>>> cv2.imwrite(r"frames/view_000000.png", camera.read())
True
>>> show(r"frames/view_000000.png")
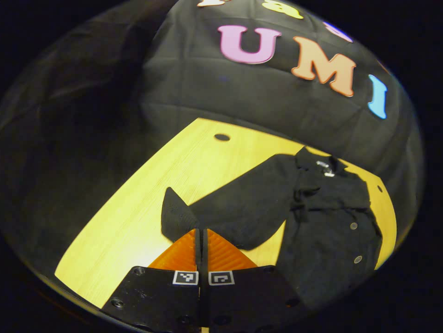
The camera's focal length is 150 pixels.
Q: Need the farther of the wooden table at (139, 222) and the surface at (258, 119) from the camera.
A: The surface at (258, 119)
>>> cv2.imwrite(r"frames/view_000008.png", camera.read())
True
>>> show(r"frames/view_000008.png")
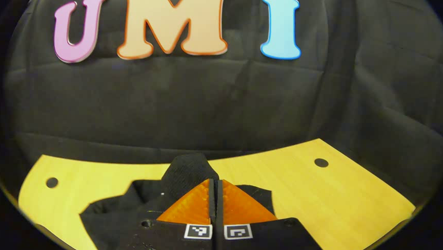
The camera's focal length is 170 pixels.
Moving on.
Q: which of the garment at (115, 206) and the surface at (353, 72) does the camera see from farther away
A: The surface at (353, 72)
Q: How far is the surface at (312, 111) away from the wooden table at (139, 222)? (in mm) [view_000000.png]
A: 750 millimetres
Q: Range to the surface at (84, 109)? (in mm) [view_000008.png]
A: 414 millimetres
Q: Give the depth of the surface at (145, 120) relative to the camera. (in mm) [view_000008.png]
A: 473 millimetres
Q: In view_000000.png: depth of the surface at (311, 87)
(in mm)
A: 465 millimetres
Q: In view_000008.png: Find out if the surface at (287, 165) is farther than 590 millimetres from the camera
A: No
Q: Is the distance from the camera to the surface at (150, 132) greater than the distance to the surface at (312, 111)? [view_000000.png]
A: Yes
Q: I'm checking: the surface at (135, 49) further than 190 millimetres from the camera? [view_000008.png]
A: Yes
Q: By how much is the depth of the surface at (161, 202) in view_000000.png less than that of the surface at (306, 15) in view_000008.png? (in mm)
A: 142 millimetres
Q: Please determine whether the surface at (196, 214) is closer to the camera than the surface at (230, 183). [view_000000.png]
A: Yes
